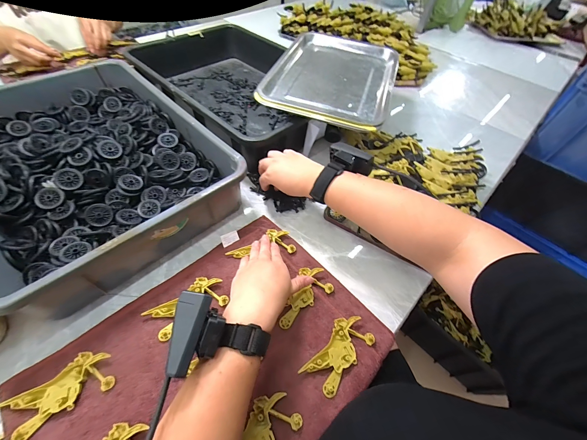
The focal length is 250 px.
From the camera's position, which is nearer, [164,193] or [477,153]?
[164,193]

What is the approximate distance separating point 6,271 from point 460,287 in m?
0.562

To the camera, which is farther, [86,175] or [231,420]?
[86,175]

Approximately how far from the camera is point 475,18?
45.89 inches

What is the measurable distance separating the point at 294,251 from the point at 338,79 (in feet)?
1.352

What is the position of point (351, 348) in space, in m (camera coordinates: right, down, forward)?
(0.077, 0.171, 0.334)

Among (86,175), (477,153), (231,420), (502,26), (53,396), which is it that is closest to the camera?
(231,420)

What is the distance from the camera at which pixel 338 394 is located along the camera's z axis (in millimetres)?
311

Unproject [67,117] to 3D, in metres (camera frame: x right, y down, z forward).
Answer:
(-0.514, -0.233, 0.570)

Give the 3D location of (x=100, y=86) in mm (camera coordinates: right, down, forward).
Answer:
(-465, -323, 605)

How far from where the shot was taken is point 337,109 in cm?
50.9

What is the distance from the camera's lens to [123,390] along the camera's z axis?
0.983ft

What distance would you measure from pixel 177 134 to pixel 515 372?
24.57 inches

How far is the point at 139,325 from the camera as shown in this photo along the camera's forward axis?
1.121ft

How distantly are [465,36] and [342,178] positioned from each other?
4.367 feet

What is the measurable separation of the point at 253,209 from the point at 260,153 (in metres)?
0.123

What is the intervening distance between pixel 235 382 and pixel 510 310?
0.245 m

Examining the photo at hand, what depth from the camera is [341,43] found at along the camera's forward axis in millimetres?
675

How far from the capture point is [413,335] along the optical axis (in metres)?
1.094

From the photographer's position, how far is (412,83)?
78.1cm

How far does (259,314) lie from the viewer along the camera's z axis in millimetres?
260

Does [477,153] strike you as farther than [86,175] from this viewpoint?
Yes

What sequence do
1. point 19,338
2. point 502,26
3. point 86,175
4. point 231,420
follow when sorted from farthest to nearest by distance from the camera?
1. point 502,26
2. point 86,175
3. point 19,338
4. point 231,420
